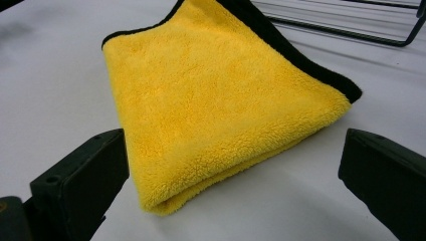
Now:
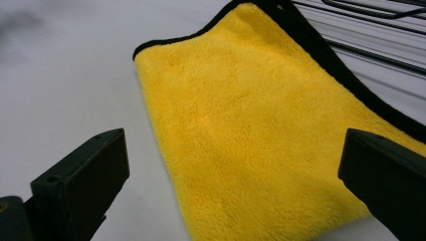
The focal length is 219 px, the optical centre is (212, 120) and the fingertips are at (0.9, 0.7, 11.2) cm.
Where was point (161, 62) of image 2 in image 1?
[125, 49]
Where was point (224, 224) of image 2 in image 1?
[158, 164]
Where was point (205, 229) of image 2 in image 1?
[142, 170]
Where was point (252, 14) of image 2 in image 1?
out of view
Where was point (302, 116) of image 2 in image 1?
[239, 79]
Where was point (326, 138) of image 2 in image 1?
[255, 93]
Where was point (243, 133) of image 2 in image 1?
[187, 97]
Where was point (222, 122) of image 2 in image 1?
[171, 90]
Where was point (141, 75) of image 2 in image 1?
[107, 61]
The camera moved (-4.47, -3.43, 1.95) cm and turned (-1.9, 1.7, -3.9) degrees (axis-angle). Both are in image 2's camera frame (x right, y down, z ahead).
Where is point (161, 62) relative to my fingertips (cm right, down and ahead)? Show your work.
Same point in image 1: (125, 49)
Lens distortion: small
With the camera's turn undone = (125, 49) rotated by (1.9, -1.7, 3.9) degrees = (122, 34)
Parallax in x = 122 − 161 = -39 px
Pixels from centre = 122 − 212 = -90 px
Depth = (focal length × move right − pixels from centre × move ahead) / parallax = (219 × (-4.47) − (-90) × 1.95) / (-39) = (-978.93 − (-175.5)) / (-39) = -803.43 / (-39) = 20.6 cm
Right of the camera = (x − centre x) × depth / focal length = (161 − 212) × 20.6 / 219 = -4.8 cm
Down from the camera = (y − centre y) × depth / focal length = (62 − 120) × 20.6 / 219 = -5.5 cm
From the fingertips = (right, down, depth) − fingertips = (-4.8, -5.5, 20.6) − (0.9, 0.7, 11.2) = (-5.7, -6.2, 9.4) cm
Between the fingers? no
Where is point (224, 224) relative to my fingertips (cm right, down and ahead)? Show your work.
Same point in image 1: (158, 164)
Lens distortion: small
With the camera's turn undone = (158, 164) rotated by (1.9, -1.7, 3.9) degrees = (149, 153)
Parallax in x = 149 − 224 = -75 px
Pixels from centre = 149 − 212 = -63 px
Depth = (focal length × move right − pixels from centre × move ahead) / parallax = (219 × (-4.47) − (-63) × 1.95) / (-75) = (-978.93 − (-122.85)) / (-75) = -856.08 / (-75) = 11.4 cm
Right of the camera = (x − centre x) × depth / focal length = (224 − 212) × 11.4 / 219 = 0.6 cm
Down from the camera = (y − centre y) × depth / focal length = (224 − 120) × 11.4 / 219 = 5.4 cm
From the fingertips = (right, down, depth) − fingertips = (0.6, 5.4, 11.4) − (0.9, 0.7, 11.2) = (-0.3, 4.7, 0.2) cm
Between the fingers? no
